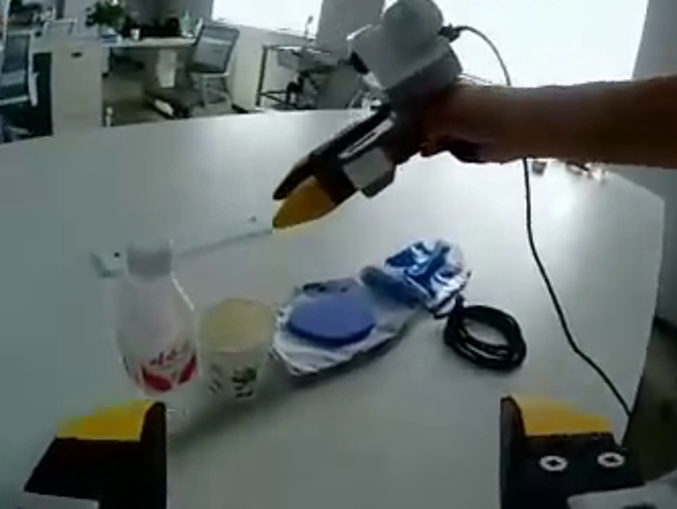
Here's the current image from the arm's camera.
I'm wondering how far pixel (216, 448) is from pixel (92, 100). Use centimetres. A rough figure will do. Answer: around 318 centimeters
Can you tell how far pixel (108, 31) is from the camera? Use centimetres. A rough figure will do. Answer: around 285 centimeters
distance from camera to pixel (484, 15)? Use centimetres. A rough figure will do. Answer: around 227 centimeters
Estimate the distance that separates pixel (108, 31) and pixel (84, 1). Use centimetres. A rough figure will do. Answer: around 261 centimeters
Is it more than 40 centimeters from the camera to pixel (216, 448)? True or false? Answer: false
Distance of pixel (590, 21) from the lens? Use centimetres. A rough figure will do. Answer: around 184 centimeters
At what distance from the camera does pixel (92, 100) appear? Use centimetres. A rough figure will do. Answer: around 267 centimeters
